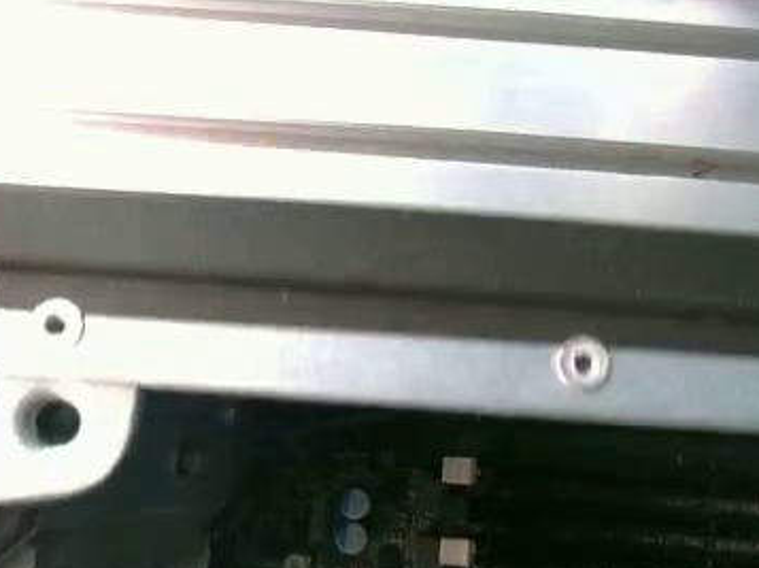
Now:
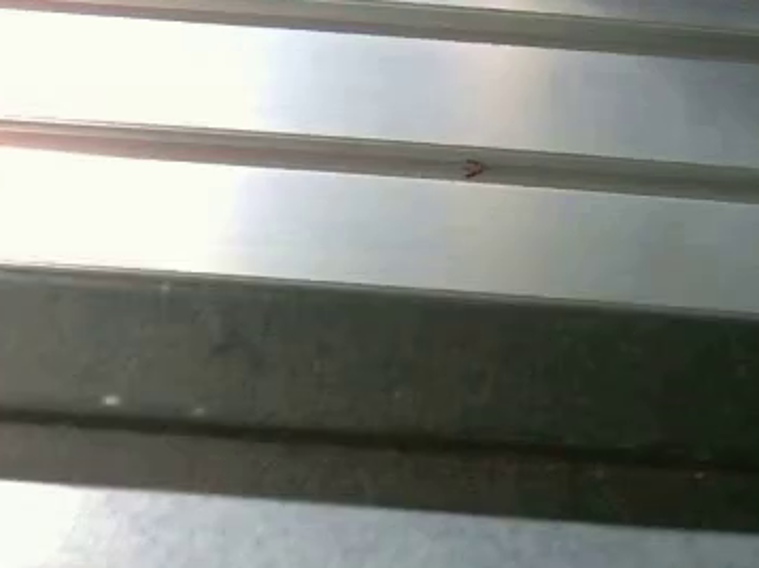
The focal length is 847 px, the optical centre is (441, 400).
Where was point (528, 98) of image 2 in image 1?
[750, 105]
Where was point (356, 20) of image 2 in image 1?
[602, 36]
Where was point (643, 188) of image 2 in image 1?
out of view
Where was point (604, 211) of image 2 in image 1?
out of view
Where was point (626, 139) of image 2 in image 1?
out of view
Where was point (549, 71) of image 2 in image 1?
out of view
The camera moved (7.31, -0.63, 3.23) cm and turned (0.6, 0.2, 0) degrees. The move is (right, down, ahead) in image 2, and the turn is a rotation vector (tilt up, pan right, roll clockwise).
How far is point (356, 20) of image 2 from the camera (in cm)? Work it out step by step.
Match in image 1: (602, 36)
Lens distortion: small
Without the rotation = (602, 36) rotated by (-0.6, -0.2, 0) degrees = (598, 47)
Shift in x = 598 - 356 = 242 px
Pixels from centre = 598 - 441 = 157 px
Depth = (focal length * move right - pixels from centre * move ahead) / shift = (847 * 7.31 - 157 * 3.23) / 242 = (6191.57 - 507.11) / 242 = 5684.46 / 242 = 23.5 cm
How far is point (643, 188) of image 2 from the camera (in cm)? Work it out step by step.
Match in image 1: out of view, so can't triangulate
Depth ≈ 22.8 cm
